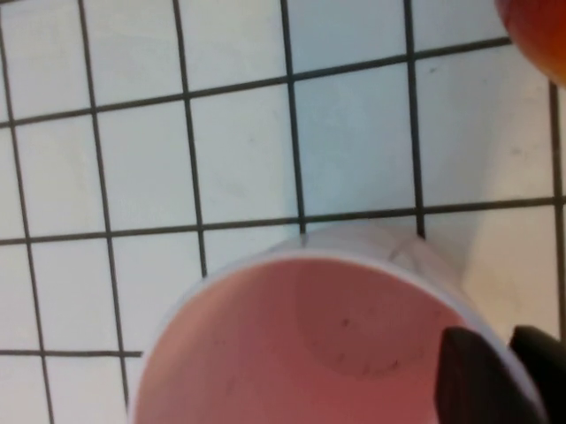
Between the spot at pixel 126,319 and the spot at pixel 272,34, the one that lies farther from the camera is the spot at pixel 126,319.
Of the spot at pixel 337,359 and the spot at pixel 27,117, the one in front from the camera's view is the spot at pixel 337,359.
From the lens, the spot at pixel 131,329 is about 20.6 cm away.
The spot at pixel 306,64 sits 17.1 cm from the camera.
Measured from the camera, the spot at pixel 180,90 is 18.7 cm away.
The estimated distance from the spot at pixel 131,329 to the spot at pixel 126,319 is 0.4 cm.
